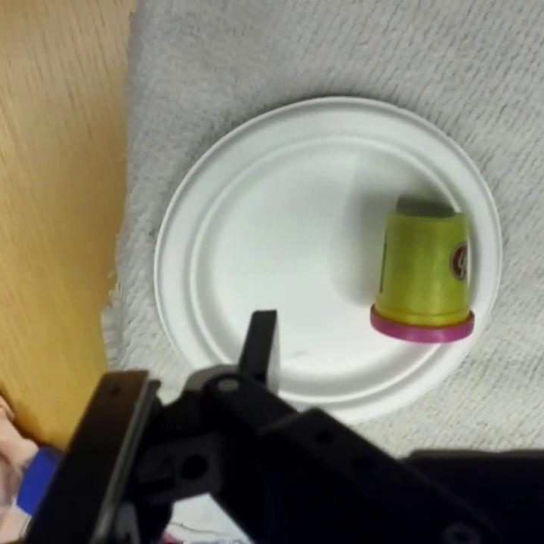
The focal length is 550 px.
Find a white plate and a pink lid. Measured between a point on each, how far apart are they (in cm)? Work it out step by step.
White plate: at (270, 235), depth ≈ 27.4 cm
Pink lid: at (425, 335), depth ≈ 25.1 cm
Gap in the image plane ≈ 8.7 cm
Depth gap = 27.4 − 25.1 = 2.3 cm
Total distance = √(gap in the image plane² + depth gap²) = √(8.7² + 2.3²) = 9.0 cm
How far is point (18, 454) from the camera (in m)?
0.468
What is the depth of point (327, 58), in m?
0.250
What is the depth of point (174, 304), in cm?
27.0
